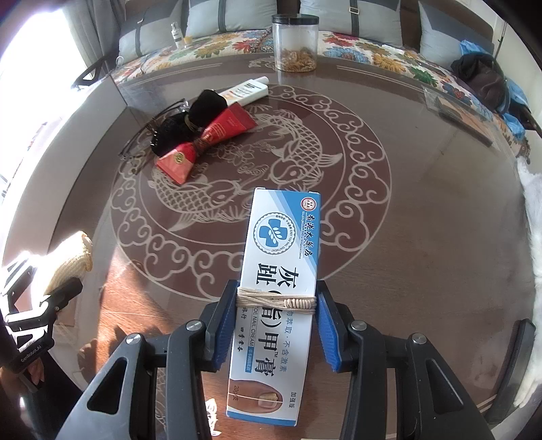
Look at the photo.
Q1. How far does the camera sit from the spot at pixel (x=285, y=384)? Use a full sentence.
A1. The spot at pixel (x=285, y=384) appears at a camera distance of 8.8 cm.

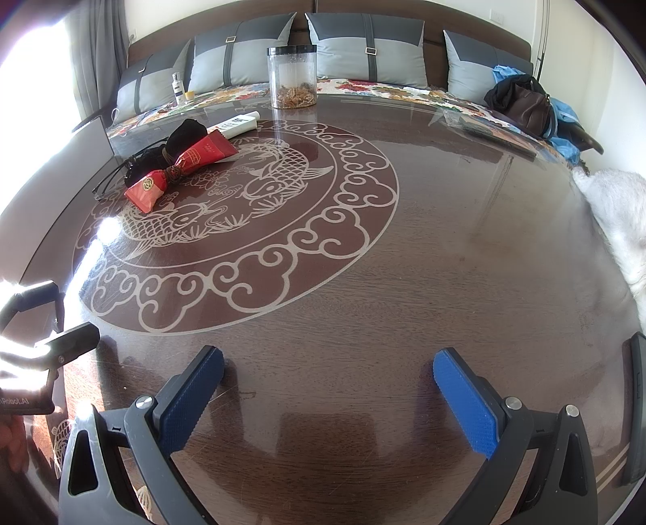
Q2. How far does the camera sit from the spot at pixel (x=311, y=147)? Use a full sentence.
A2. The spot at pixel (x=311, y=147) appears at a camera distance of 24.4 cm.

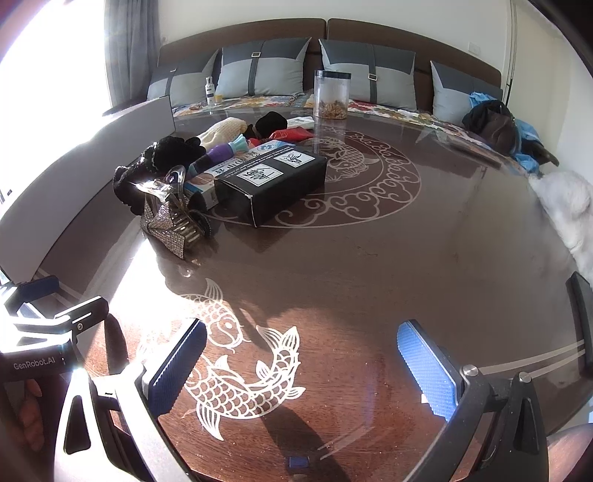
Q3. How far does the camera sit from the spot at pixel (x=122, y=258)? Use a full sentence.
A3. The spot at pixel (x=122, y=258) appears at a camera distance of 16.8 cm.

